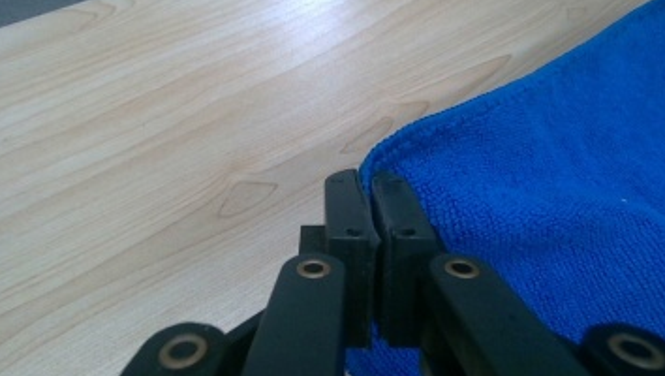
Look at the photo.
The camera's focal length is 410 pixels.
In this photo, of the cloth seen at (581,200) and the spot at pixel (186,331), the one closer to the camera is the spot at pixel (186,331).
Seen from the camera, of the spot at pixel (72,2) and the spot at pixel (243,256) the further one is the spot at pixel (72,2).
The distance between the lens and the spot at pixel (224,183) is 196 mm.
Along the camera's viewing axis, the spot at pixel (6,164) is 192 mm out.
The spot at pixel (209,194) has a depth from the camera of 192 mm.
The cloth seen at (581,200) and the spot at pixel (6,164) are 284 mm apart.
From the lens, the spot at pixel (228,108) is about 219 mm away.
